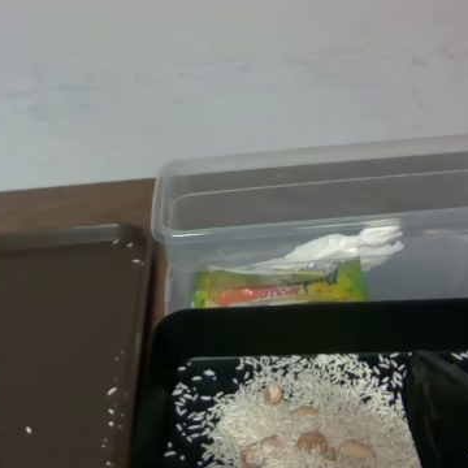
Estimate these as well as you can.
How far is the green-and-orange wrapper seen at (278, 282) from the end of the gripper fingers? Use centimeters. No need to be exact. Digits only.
24
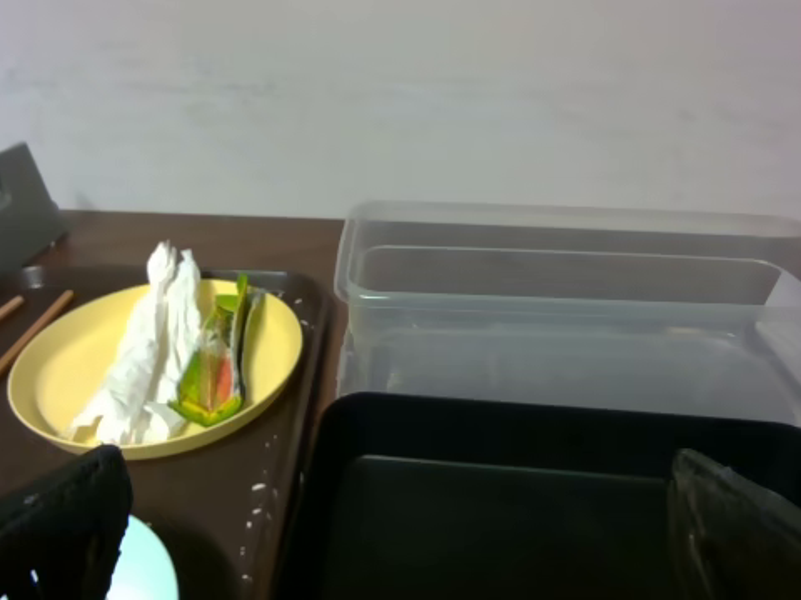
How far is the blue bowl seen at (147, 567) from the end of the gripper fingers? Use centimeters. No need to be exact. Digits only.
17
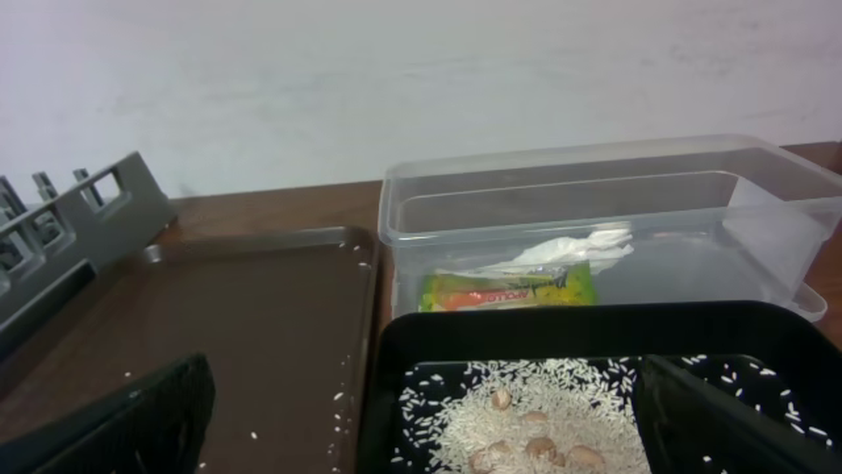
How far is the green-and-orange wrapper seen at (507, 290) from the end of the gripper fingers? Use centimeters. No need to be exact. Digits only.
24
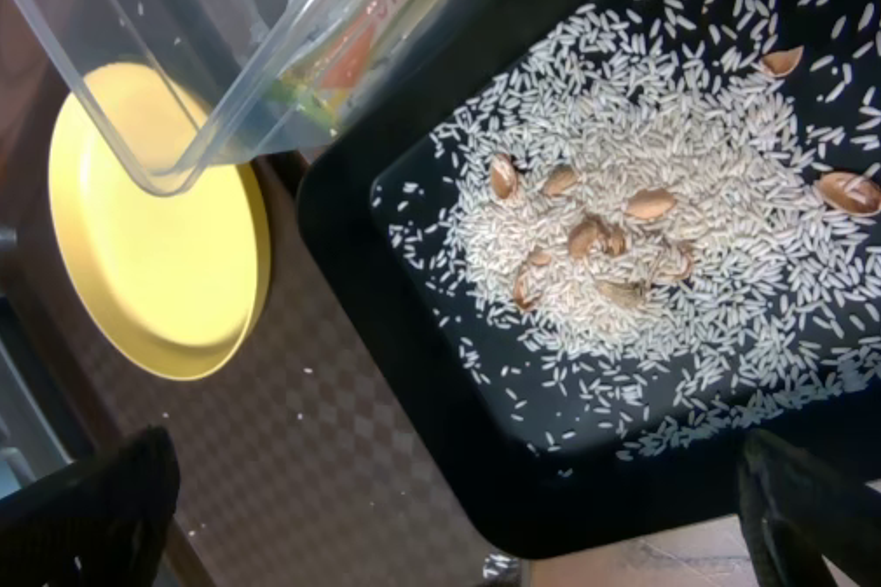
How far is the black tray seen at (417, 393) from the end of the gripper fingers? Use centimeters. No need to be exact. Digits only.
16
